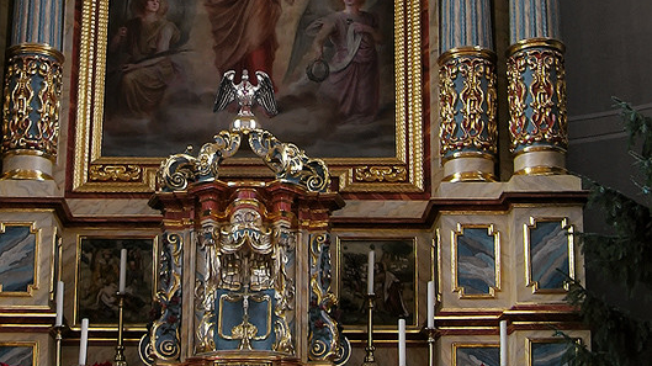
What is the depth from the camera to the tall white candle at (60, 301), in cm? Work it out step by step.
Edge pixels: (60, 280), (59, 327)
Actual size across the view: about 30.6 cm
Apparent size = sqrt((60 - 59)^2 + (327 - 280)^2) = 47 px
Focal length: about 1840 px
Depth = focal length * actual size / apparent size = 1840 * 30.6 / 47 = 1198.0 cm
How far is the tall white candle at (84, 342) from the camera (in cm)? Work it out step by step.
Edge pixels: (86, 317), (82, 365)
Actual size across the view: about 29.5 cm
Apparent size = sqrt((86 - 82)^2 + (365 - 317)^2) = 48 px
Depth = focal length * actual size / apparent size = 1840 * 29.5 / 48 = 1130.8 cm
